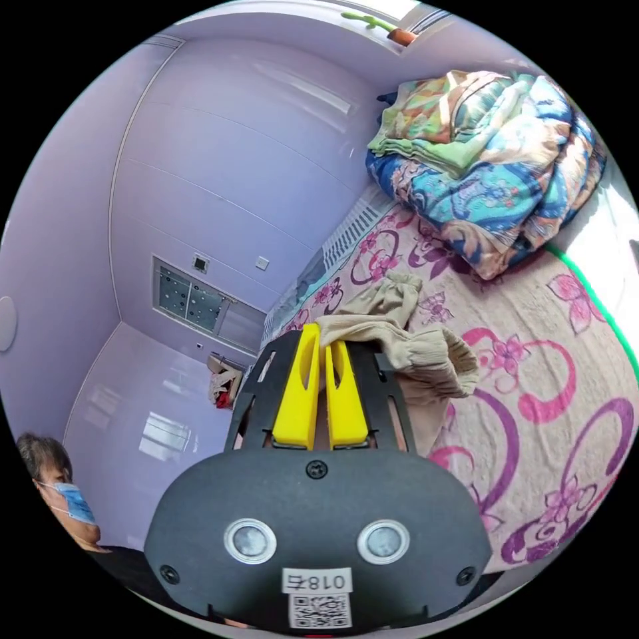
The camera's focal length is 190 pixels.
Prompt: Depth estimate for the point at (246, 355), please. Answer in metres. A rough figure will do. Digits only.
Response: 2.48

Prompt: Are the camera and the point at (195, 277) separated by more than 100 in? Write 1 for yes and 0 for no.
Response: 0

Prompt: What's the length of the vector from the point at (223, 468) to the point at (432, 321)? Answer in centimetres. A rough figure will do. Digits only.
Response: 41

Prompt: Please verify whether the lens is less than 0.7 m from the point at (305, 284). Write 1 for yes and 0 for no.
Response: 0

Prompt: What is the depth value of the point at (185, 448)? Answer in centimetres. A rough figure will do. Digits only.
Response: 188

